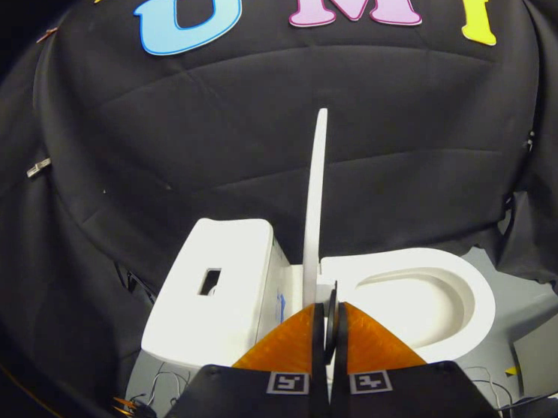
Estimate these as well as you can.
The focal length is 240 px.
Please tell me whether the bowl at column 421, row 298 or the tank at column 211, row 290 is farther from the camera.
bowl
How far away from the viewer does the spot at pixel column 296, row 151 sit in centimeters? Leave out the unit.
66.2
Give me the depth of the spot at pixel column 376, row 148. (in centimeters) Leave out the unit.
65.1
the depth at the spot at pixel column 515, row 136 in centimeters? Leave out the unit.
54.6
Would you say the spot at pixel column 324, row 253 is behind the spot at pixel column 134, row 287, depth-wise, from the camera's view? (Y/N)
N
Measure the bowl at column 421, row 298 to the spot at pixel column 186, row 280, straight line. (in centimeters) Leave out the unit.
59.6
